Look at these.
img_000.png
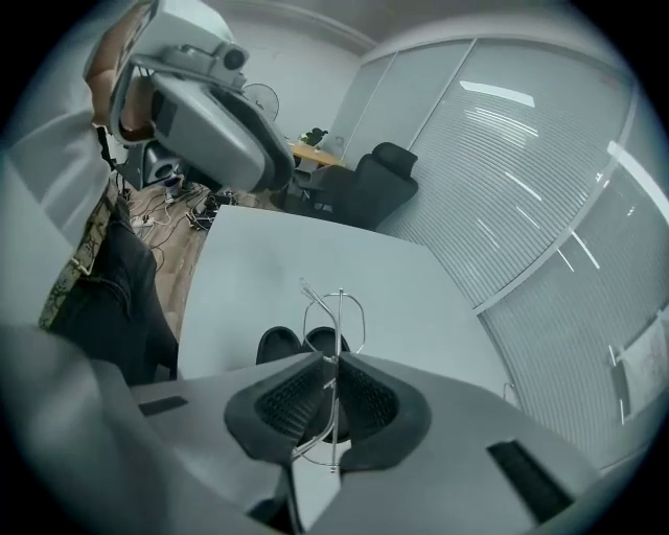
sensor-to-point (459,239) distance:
68.4 centimetres
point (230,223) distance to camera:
34.3 centimetres
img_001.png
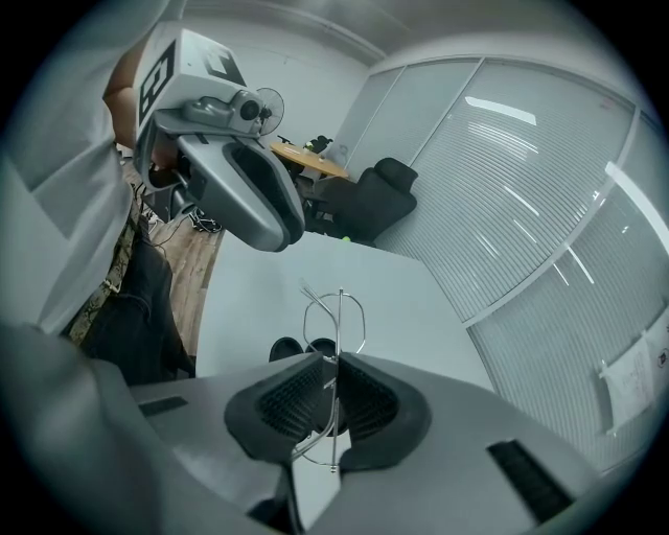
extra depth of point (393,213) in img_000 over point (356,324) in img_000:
77.2 centimetres
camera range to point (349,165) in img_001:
175.7 centimetres
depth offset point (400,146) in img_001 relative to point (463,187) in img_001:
38.6 centimetres
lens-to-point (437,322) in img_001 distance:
53.8 centimetres
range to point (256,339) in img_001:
25.3 centimetres
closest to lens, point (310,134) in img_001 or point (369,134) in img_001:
Point (369,134) in img_001
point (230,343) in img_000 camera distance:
19.6 centimetres
